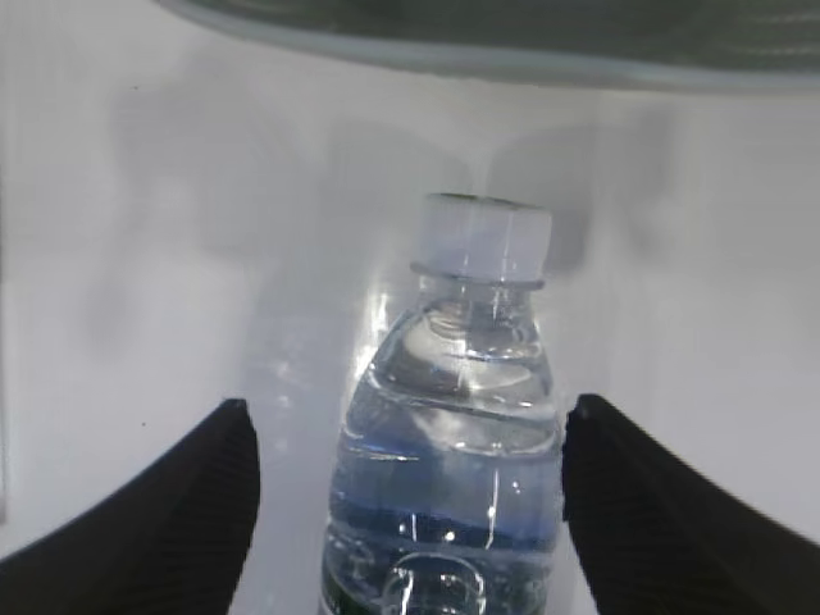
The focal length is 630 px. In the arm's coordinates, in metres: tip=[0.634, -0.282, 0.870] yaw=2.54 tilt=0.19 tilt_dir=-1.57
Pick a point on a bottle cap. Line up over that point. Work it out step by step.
Bottle cap: pixel (486, 237)
Spot straight below the gripper: (426, 305)
Offset right in the picture ≈ 0.015 m
Offset up in the picture ≈ 0.029 m
Picture right, in the arm's axes = (cos(yaw), sin(yaw)) = (cos(2.54), sin(2.54)) = (-0.824, 0.566)
Picture up, in the arm's axes = (-sin(yaw), cos(yaw)) = (-0.566, -0.824)
Move = offset right × picture right + offset up × picture up = 0.015 × (-0.824, 0.566) + 0.029 × (-0.566, -0.824) = (-0.029, -0.015) m
Target = tip + move = (0.634, -0.282) + (-0.029, -0.015) = (0.605, -0.297) m
Distance to move = √((-0.029)² + (-0.015)²) = 0.033 m
Lined up before moving (within 0.02 m)? 0.033 ≥ 0.02, so no
